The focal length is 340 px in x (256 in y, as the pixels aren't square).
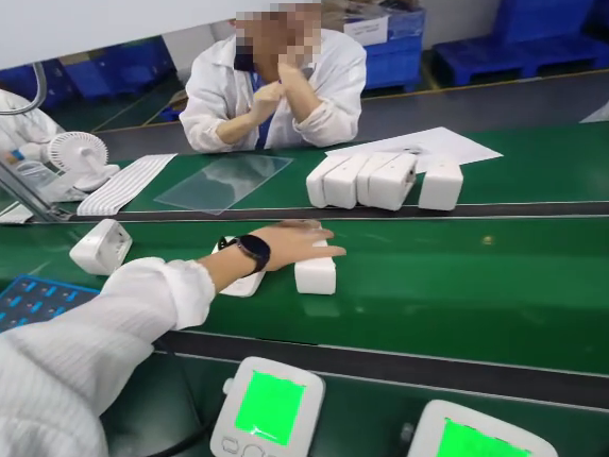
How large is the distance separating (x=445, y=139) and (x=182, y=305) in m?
0.804

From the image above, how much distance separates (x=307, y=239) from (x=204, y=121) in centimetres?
64.9

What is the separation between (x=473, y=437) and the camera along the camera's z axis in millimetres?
330

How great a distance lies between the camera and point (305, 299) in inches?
21.91

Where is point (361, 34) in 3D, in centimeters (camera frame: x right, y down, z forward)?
(42.5, -197.6, 271.1)

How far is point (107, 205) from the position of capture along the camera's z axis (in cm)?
77.0

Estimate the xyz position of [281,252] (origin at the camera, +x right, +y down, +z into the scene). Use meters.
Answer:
(-0.032, 0.042, 0.454)

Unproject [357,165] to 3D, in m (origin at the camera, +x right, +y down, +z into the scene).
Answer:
(0.094, -0.152, 0.649)

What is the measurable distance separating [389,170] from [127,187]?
0.647 metres

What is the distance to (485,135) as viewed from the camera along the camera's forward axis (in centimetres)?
97.3

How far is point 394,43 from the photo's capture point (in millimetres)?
2779

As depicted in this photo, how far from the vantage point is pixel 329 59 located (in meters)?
0.850

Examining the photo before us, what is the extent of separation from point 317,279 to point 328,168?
0.972 feet

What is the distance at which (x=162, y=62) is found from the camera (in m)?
5.505

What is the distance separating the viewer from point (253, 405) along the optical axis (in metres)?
0.359

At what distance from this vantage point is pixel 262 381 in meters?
0.372
